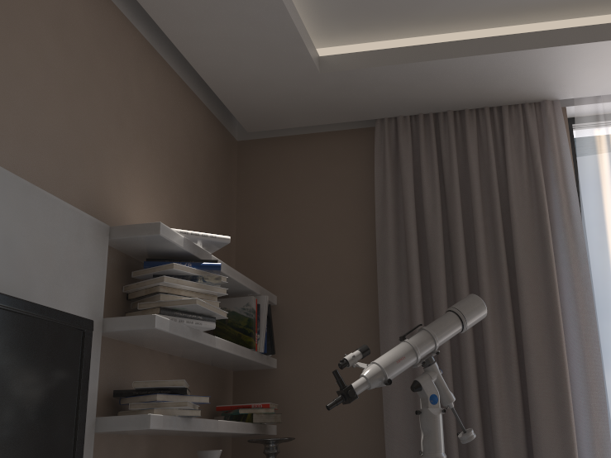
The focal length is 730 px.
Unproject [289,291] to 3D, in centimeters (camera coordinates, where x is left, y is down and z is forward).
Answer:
(8, 33, 386)

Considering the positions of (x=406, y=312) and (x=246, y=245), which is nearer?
(x=406, y=312)

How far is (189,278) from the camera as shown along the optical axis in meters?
2.80

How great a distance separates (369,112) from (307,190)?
1.78 feet

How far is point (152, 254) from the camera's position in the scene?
113 inches

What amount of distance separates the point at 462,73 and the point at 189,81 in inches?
51.8

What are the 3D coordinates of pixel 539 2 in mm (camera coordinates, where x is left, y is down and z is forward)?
(-1051, -1023, 3165)

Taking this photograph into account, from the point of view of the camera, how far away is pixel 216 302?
9.50 feet

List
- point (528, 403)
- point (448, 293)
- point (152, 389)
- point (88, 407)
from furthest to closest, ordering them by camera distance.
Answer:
point (448, 293) → point (528, 403) → point (152, 389) → point (88, 407)

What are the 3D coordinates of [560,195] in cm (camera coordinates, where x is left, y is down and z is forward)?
(-126, -17, 349)

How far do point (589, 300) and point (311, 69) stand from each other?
5.62 feet

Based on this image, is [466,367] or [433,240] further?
[433,240]

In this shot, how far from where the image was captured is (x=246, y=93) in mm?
3661

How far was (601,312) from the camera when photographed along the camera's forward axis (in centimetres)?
334

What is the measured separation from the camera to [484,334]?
11.0 ft

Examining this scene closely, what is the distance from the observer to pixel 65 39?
2616 millimetres

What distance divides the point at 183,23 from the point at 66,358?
1546mm

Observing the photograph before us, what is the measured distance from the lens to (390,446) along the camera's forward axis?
11.1ft

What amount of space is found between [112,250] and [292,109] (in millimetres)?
1398

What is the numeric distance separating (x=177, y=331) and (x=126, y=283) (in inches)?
12.3

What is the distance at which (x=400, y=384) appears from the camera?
347 centimetres

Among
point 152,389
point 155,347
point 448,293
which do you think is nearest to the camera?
point 152,389

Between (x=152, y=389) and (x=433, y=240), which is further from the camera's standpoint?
(x=433, y=240)
